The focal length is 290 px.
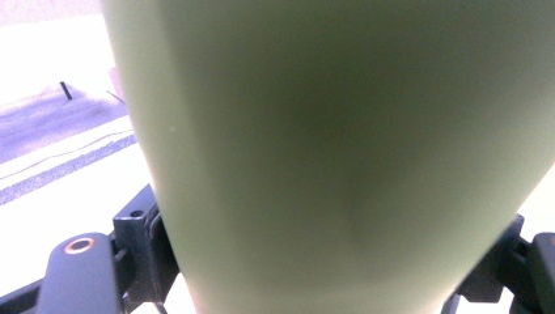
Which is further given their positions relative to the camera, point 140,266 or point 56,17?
point 56,17

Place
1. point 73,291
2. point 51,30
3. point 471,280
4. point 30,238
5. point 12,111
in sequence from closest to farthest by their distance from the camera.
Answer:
point 73,291 → point 471,280 → point 30,238 → point 51,30 → point 12,111

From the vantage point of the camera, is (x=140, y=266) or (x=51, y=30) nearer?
(x=140, y=266)

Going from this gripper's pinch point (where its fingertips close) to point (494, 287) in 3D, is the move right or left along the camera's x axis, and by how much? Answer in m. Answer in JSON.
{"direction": "right", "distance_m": 0.045}

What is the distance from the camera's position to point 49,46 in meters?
1.16

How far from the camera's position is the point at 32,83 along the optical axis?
1.18 meters

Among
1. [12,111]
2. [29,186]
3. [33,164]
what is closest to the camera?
[29,186]

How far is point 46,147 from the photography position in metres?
1.43

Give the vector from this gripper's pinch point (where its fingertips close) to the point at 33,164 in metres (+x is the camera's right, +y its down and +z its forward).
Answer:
(-1.164, 0.025, 1.217)

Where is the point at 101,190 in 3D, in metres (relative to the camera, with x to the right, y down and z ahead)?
(-0.175, 0.033, 0.280)

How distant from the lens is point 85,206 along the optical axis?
0.26m

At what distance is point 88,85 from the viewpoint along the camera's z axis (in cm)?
198.0

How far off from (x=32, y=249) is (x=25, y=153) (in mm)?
1562

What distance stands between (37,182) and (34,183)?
1.0 cm

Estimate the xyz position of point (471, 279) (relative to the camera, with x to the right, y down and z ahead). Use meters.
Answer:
(0.050, 0.031, 0.072)

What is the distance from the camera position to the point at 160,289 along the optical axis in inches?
2.94

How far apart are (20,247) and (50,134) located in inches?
65.13

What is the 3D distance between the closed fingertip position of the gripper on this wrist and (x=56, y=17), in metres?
1.47

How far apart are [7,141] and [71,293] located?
77.25 inches

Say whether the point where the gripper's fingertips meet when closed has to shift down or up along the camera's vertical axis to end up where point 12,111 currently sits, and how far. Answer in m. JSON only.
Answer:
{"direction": "up", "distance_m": 0.280}

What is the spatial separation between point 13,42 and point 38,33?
8.9 cm

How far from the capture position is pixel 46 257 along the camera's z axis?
0.22 metres

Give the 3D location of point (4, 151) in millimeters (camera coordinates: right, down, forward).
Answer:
(-1358, -31, 1403)

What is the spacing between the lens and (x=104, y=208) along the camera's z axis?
0.862 ft

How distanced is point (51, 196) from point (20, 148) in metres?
1.57

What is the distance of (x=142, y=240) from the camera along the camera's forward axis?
2.63 inches

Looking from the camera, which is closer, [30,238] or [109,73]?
[30,238]
